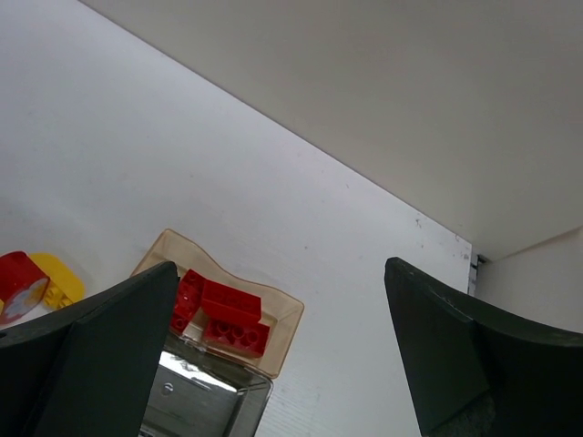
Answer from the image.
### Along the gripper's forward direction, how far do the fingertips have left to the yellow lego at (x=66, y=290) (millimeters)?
Around 76 mm forward.

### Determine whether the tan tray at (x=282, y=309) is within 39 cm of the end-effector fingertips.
Yes

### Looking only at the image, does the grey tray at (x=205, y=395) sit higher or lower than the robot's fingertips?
The grey tray at (x=205, y=395) is lower in the image.

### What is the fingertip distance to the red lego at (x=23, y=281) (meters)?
It's 0.257 m.

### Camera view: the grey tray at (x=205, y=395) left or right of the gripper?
Should be left.

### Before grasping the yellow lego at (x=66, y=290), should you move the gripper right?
No

